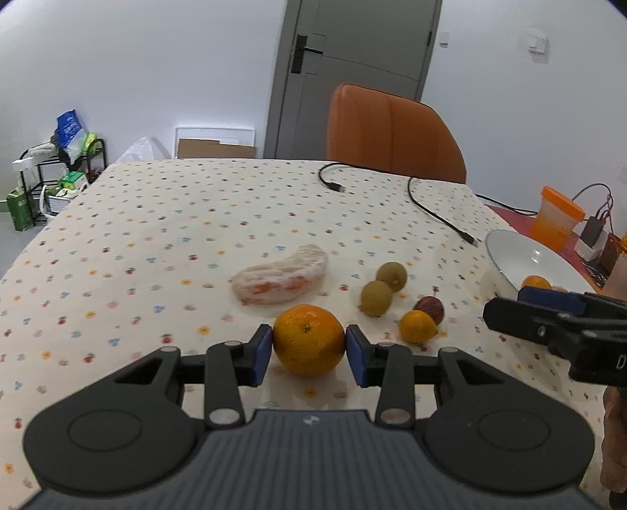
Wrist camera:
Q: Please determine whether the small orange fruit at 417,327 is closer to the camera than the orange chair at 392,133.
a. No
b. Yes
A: b
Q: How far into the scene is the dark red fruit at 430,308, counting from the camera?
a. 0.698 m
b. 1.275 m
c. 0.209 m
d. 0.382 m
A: c
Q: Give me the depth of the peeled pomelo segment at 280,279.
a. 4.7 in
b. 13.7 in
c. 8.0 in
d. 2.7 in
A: c
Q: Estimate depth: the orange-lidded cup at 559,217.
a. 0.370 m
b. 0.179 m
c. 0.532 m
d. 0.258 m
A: a
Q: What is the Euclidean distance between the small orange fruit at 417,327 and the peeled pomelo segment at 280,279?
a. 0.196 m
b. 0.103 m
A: b
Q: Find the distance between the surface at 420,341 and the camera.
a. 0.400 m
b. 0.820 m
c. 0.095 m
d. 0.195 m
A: d
